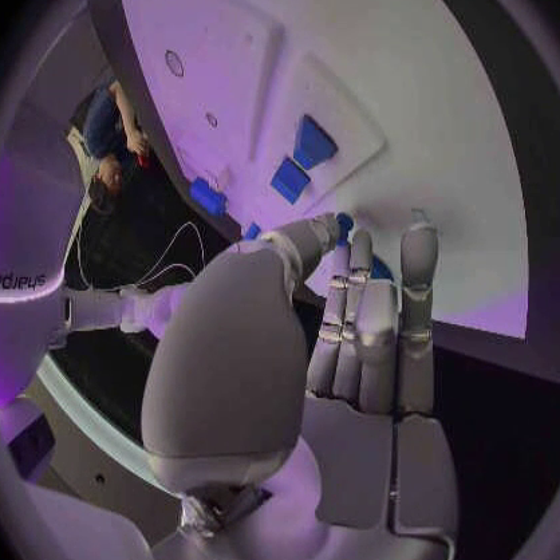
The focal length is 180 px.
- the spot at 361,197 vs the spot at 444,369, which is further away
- The spot at 444,369
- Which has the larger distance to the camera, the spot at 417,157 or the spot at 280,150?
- The spot at 280,150
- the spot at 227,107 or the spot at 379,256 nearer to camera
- The spot at 227,107
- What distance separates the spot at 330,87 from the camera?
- About 6.3 cm
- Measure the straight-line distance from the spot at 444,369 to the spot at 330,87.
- About 31.7 cm
